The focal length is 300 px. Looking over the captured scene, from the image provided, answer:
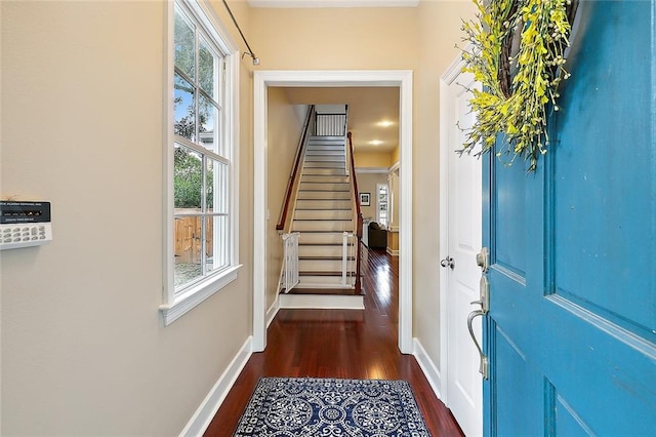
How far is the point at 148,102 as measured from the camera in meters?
1.22

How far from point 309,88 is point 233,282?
3.17 meters

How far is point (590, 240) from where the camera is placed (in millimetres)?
563

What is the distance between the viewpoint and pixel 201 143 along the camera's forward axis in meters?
1.87

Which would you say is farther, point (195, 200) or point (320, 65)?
point (320, 65)

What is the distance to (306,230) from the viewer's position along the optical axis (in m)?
5.00

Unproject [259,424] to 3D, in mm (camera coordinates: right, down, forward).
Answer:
(-396, 1195, 1739)

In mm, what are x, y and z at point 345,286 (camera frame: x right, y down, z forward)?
(245, 932, 4090)

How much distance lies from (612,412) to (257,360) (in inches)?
95.0

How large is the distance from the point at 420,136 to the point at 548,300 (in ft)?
6.58

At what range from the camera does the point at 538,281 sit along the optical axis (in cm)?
72

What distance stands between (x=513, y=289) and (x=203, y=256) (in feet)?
5.46

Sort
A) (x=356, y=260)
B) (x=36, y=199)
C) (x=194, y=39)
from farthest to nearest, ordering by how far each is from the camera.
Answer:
(x=356, y=260) > (x=194, y=39) > (x=36, y=199)

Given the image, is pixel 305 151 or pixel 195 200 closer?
pixel 195 200

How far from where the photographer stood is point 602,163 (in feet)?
1.74

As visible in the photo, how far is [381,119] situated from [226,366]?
17.7ft

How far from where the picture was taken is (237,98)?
2.29 m

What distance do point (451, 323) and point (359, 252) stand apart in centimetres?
207

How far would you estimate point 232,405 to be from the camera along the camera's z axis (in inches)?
75.2

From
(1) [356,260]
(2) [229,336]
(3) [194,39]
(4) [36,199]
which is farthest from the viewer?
(1) [356,260]

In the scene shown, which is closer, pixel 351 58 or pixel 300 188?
pixel 351 58

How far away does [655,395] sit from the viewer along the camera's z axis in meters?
0.42

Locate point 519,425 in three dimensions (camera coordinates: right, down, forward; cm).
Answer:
(53, 58, 84)
